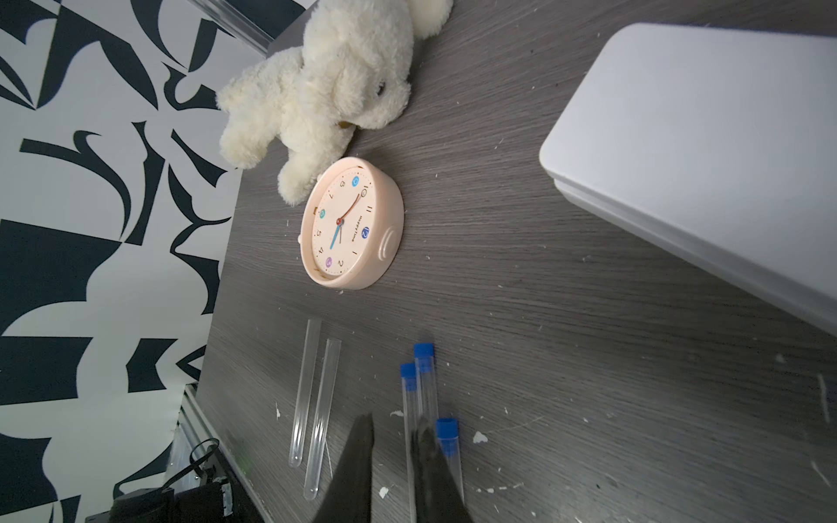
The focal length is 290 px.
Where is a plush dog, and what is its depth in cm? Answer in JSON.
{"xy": [329, 86], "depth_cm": 23.6}
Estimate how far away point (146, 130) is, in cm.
53.7
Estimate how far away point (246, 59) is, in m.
0.645
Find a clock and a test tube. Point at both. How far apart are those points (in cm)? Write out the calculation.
Clock: pixel (353, 219), depth ≈ 27.3 cm
Test tube: pixel (446, 426), depth ≈ 20.3 cm
Offset in the image plane ≈ 16.3 cm
Depth offset = 27.3 - 20.3 = 7.0 cm
Total distance = sqrt(offset in the image plane^2 + depth offset^2) = sqrt(16.3^2 + 7.0^2) = 17.7 cm
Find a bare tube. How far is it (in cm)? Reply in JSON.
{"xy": [332, 345], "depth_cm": 30.8}
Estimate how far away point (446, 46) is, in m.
0.275
